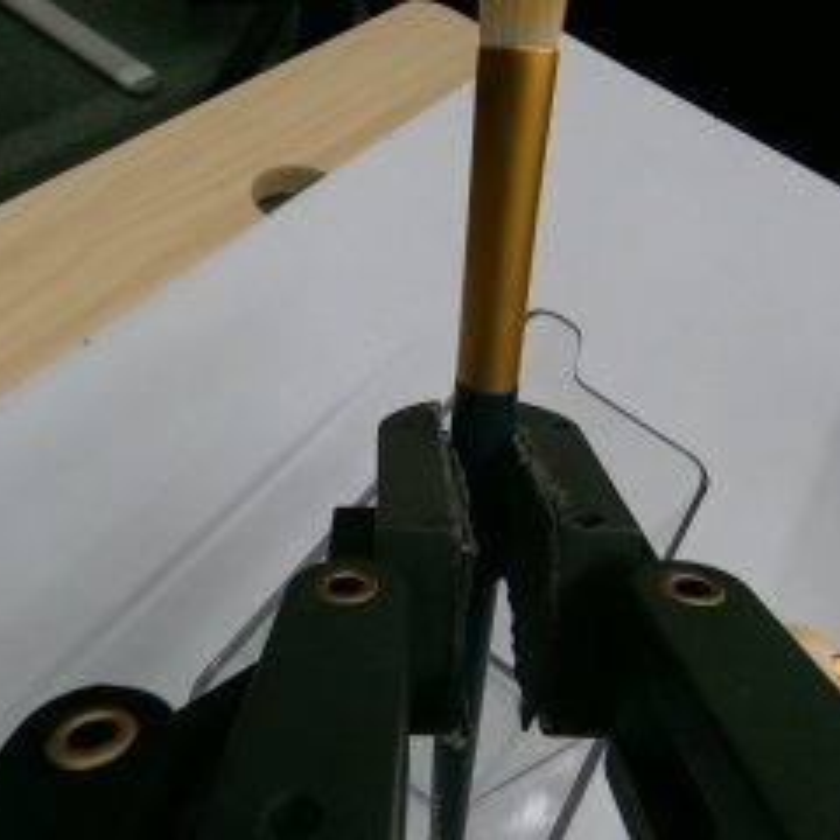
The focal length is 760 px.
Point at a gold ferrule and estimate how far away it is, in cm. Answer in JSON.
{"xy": [516, 71], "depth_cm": 7.8}
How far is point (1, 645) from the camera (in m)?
0.213
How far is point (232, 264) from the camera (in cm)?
31.8
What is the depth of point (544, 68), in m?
0.078
